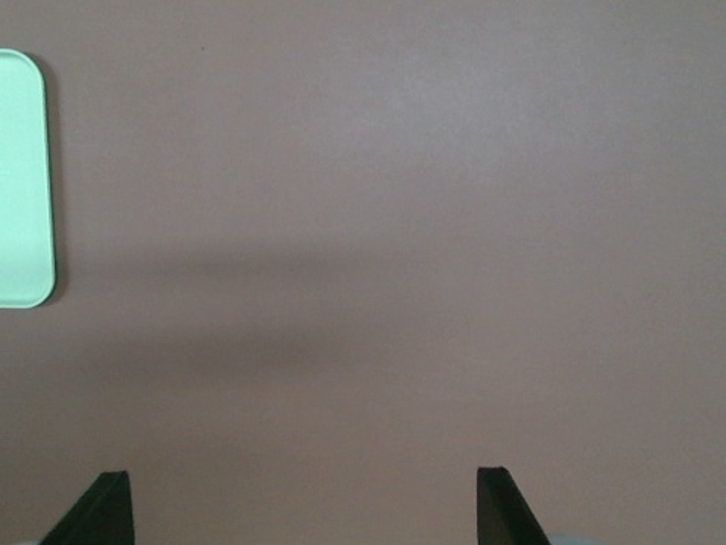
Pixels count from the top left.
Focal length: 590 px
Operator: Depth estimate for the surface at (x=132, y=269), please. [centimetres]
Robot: 61.8
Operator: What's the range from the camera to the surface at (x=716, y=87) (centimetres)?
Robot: 58.9
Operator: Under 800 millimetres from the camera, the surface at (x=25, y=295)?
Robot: Yes
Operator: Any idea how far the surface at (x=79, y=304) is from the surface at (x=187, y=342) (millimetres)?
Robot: 123
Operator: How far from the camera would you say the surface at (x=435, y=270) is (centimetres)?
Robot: 62.0
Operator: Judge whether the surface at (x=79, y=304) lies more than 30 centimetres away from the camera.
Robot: Yes
